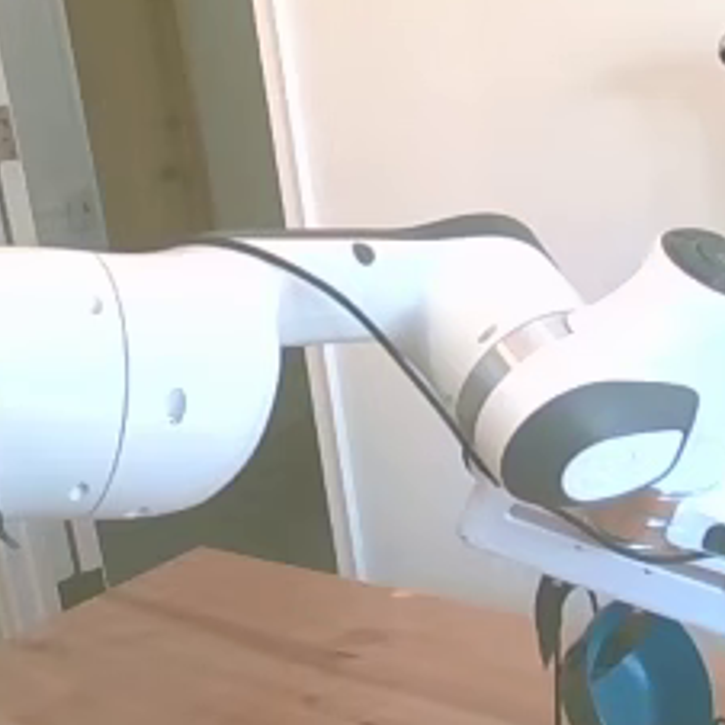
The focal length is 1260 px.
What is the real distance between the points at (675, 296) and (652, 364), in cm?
3.5
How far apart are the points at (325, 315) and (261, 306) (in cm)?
12.1
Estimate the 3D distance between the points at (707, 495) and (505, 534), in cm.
13.8
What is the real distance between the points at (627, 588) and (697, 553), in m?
0.066
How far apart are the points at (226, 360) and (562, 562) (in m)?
0.367
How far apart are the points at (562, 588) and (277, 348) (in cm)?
36.0
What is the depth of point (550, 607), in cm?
83.0
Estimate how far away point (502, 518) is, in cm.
78.7
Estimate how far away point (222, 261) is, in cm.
54.4
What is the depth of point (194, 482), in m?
0.499
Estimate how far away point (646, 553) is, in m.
0.766
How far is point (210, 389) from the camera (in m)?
0.483
